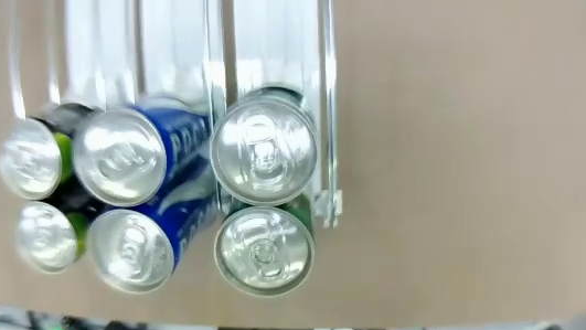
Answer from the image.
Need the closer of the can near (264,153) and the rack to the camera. It's the can.
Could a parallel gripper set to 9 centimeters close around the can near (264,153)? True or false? true
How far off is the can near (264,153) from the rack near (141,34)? About 19.3 centimeters, straight-line.
